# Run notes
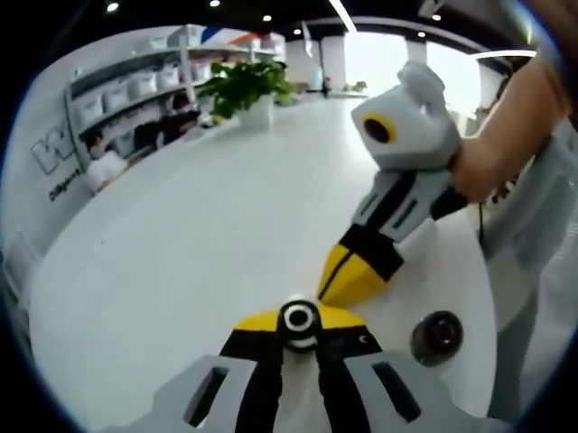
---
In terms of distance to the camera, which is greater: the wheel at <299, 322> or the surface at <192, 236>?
the surface at <192, 236>
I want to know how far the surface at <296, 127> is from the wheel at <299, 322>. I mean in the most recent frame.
~62.0 centimetres
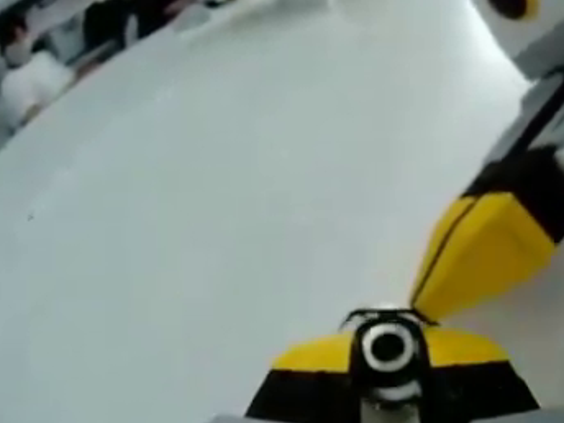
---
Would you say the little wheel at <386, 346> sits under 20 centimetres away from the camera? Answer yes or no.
yes
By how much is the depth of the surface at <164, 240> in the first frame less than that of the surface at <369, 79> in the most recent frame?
9.2 centimetres
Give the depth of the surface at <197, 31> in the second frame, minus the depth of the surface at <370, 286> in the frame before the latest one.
62.1 centimetres
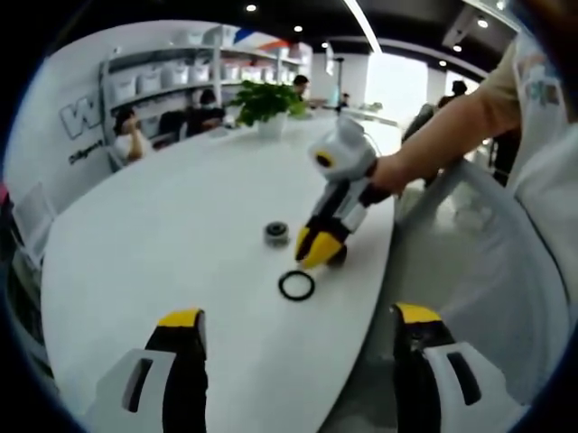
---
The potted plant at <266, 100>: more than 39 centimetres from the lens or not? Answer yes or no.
yes
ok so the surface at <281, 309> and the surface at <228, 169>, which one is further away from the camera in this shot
the surface at <228, 169>
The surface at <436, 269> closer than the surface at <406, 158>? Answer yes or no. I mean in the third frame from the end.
no
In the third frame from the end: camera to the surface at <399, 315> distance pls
~12.2 centimetres
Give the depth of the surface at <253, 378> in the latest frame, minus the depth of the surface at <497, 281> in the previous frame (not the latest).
5.3 centimetres
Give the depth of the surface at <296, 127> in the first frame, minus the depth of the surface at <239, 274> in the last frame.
34.6 centimetres
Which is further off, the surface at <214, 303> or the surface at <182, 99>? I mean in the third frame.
the surface at <182, 99>
